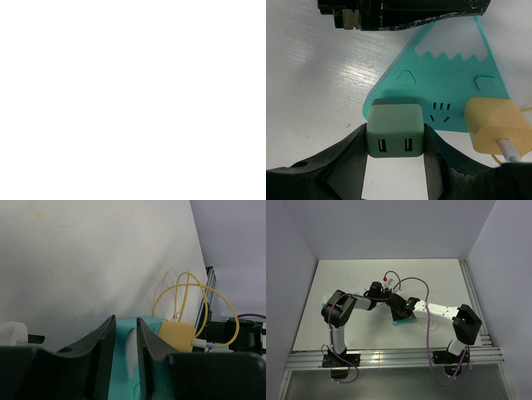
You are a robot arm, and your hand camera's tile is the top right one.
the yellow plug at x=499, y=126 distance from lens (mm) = 130
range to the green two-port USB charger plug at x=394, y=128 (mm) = 131
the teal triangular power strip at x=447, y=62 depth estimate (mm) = 153
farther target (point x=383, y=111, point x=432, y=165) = point x=383, y=111
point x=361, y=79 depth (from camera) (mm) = 209
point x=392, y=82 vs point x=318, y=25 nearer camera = point x=392, y=82
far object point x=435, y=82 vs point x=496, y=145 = point x=435, y=82
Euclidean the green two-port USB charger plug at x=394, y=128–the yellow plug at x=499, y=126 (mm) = 72
